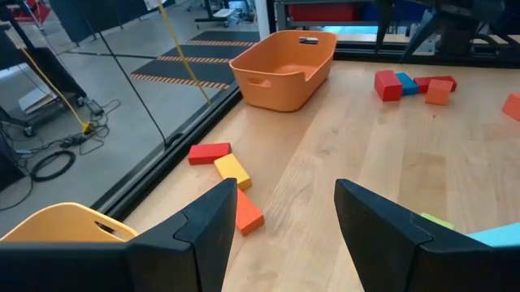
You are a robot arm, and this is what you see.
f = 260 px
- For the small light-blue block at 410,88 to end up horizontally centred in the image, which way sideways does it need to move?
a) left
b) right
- a) left
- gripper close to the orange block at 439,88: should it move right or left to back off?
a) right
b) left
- b) left
